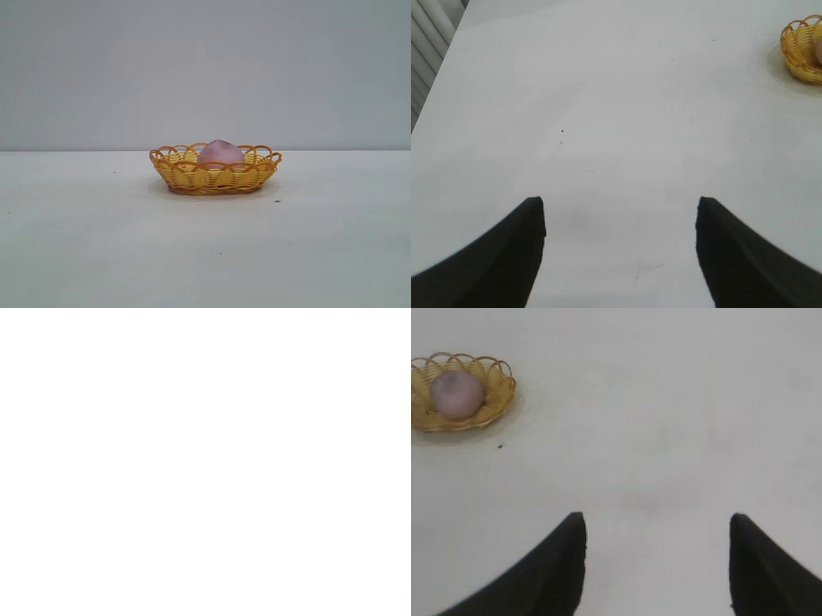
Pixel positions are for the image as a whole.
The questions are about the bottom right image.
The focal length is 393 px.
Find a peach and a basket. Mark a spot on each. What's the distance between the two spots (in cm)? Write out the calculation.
Peach: at (458, 392), depth: about 48.7 cm
Basket: at (498, 389), depth: about 52.9 cm
Gap in the image plane: about 3.3 cm
Depth gap = 52.9 - 48.7 = 4.2 cm
Total distance = sqrt(gap in the image plane^2 + depth gap^2) = sqrt(3.3^2 + 4.2^2) = 5.3 cm
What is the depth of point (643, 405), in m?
0.538
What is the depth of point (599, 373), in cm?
57.1
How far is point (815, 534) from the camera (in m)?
0.436
